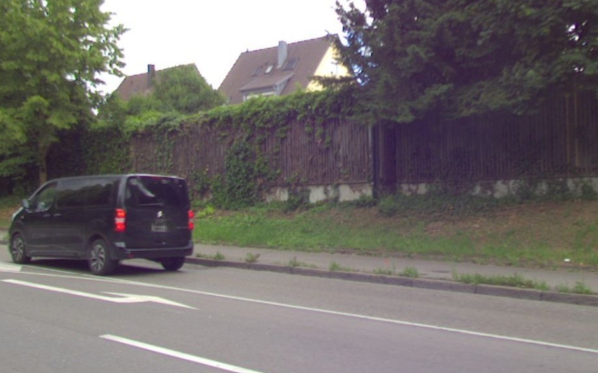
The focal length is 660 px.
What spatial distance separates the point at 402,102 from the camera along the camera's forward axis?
1590 cm

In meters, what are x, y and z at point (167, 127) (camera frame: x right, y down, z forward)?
(-4.79, -2.13, 24.29)

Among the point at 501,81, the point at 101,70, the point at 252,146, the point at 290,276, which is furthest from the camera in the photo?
the point at 101,70

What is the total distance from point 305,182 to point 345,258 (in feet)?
17.7

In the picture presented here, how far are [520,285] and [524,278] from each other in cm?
35

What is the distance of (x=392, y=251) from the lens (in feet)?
47.8

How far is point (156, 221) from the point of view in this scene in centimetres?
1143

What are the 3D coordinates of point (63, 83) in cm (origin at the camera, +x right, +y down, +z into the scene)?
(-970, -414, 2750)

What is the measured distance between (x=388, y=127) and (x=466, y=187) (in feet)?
9.20

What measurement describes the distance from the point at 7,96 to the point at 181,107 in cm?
859

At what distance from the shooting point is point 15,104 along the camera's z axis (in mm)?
28851

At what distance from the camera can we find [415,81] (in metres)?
16.1

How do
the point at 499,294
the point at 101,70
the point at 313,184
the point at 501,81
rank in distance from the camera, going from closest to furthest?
the point at 499,294
the point at 501,81
the point at 313,184
the point at 101,70

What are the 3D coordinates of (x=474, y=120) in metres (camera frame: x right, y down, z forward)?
(4.64, -1.69, 17.10)

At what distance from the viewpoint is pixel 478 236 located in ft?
47.7

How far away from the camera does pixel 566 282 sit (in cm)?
1057

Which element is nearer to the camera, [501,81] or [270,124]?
[501,81]

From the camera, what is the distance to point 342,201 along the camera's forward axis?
18834 millimetres

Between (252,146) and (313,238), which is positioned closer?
(313,238)

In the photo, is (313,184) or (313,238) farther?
(313,184)

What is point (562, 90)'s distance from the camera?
12659 millimetres

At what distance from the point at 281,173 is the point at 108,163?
1179cm

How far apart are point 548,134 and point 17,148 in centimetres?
2470
